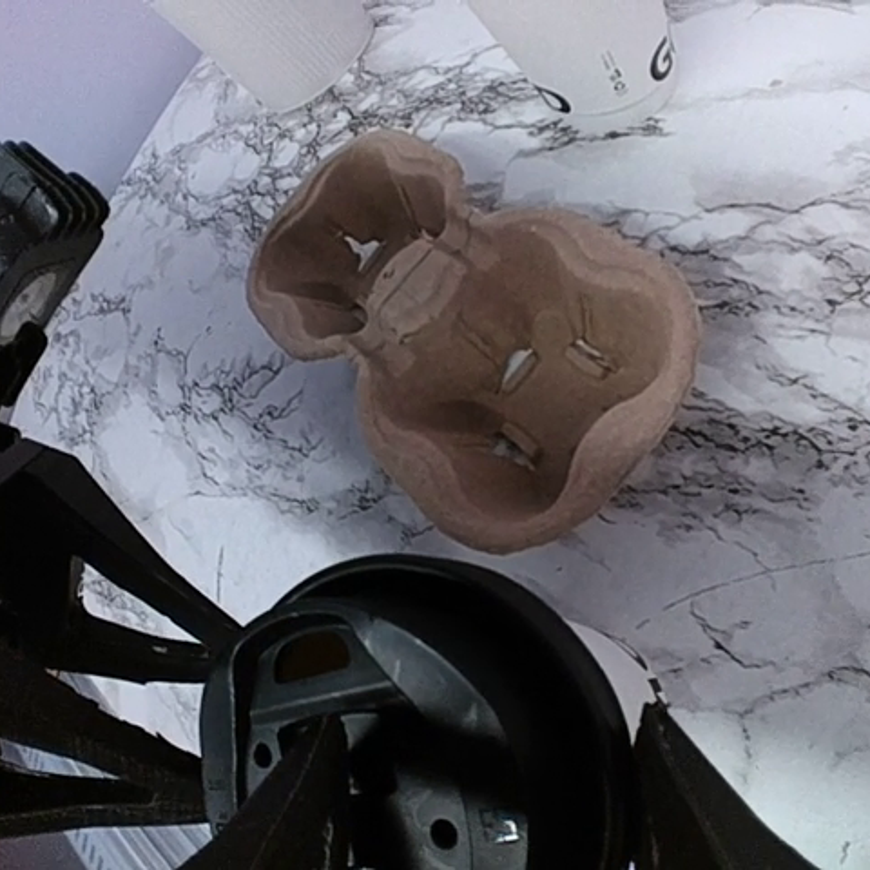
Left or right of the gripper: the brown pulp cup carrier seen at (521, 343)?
right

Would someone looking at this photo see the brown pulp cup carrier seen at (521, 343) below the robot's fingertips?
no

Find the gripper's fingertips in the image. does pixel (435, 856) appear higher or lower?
lower

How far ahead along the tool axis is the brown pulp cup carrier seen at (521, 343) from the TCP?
0.165 m

